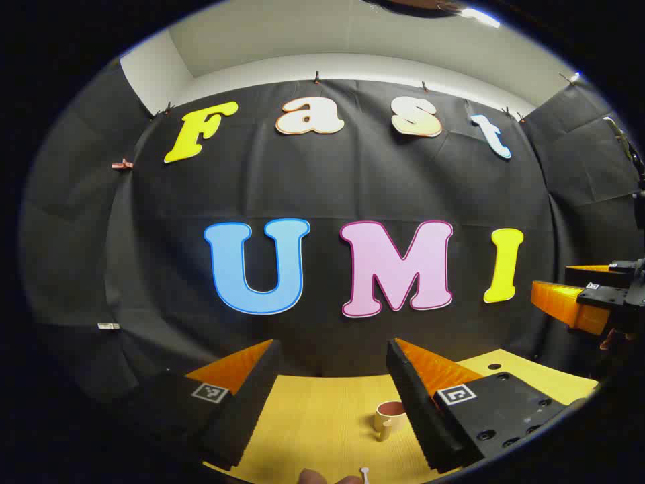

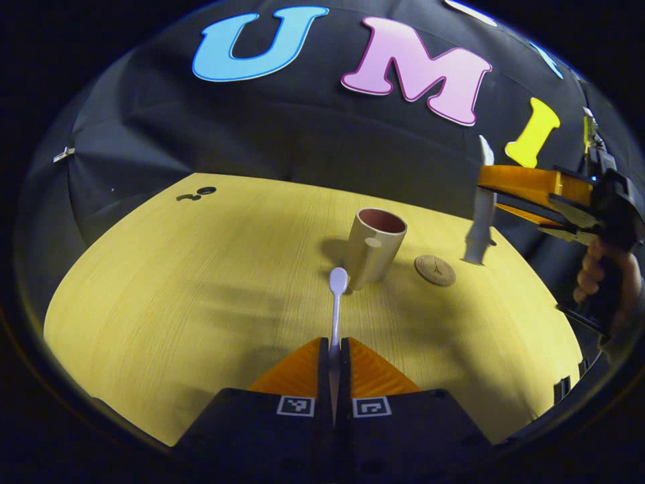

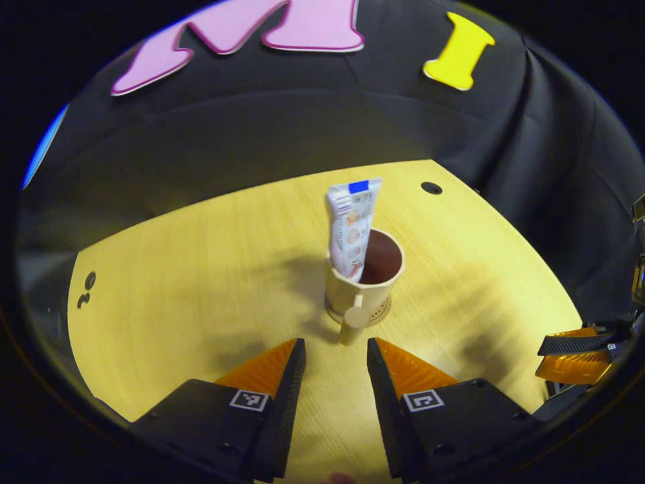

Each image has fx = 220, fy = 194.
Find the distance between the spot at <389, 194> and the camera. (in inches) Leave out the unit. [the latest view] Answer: 17.1
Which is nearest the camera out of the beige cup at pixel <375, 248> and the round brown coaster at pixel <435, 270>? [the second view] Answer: beige cup
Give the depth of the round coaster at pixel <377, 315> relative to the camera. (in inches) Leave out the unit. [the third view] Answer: 10.1
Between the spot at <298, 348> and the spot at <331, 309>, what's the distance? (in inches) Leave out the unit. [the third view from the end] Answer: 7.5
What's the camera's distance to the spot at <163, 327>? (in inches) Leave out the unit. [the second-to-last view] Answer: 7.3
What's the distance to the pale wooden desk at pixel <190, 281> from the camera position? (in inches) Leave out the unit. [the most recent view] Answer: 11.4
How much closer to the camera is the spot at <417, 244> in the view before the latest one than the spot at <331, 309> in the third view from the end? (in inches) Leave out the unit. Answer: 5.8
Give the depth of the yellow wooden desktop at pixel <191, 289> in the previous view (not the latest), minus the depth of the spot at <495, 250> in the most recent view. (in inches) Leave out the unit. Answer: -3.6
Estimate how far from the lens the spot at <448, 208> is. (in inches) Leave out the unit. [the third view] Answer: 16.3
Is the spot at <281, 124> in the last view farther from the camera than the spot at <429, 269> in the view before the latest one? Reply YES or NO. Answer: NO
